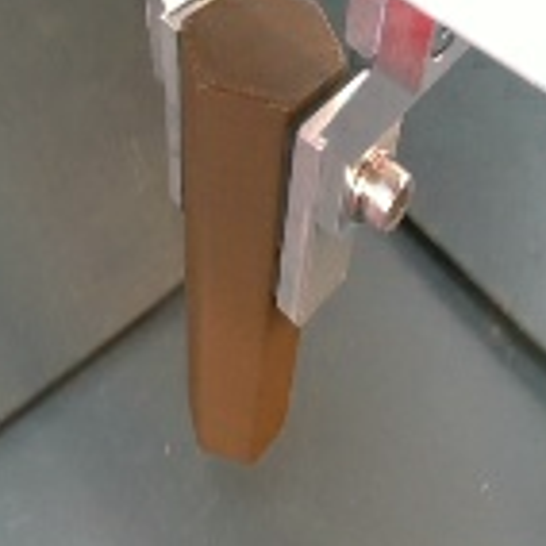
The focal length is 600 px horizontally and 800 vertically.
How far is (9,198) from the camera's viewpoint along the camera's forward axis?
0.724 ft

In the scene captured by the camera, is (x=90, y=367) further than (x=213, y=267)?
Yes

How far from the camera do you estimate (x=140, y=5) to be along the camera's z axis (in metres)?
0.249

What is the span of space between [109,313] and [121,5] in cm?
9.3

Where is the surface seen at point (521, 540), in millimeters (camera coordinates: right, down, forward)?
(93, 75, 228)

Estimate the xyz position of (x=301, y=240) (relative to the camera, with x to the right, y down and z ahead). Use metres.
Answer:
(0.006, -0.005, 0.124)

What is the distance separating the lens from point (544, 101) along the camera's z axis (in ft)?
0.900

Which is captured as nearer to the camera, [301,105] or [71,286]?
[301,105]

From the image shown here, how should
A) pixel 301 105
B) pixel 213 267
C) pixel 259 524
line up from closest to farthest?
1. pixel 301 105
2. pixel 213 267
3. pixel 259 524

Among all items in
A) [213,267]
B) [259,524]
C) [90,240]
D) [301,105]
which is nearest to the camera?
[301,105]

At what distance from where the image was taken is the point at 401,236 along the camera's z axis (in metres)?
0.303

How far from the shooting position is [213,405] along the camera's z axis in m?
0.172

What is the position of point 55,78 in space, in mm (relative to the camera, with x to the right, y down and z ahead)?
(-84, -56, 230)

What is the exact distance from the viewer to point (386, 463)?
239 millimetres

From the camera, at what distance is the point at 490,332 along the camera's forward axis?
0.278 meters

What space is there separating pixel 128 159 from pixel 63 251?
4.0cm

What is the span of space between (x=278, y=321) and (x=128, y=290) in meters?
0.115

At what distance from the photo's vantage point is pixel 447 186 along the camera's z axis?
28.8cm

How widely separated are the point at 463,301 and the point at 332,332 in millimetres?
64

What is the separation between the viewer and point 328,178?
0.378 feet

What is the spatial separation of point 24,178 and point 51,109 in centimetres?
2.3

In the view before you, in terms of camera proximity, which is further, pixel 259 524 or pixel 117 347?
pixel 117 347

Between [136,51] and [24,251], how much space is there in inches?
3.02
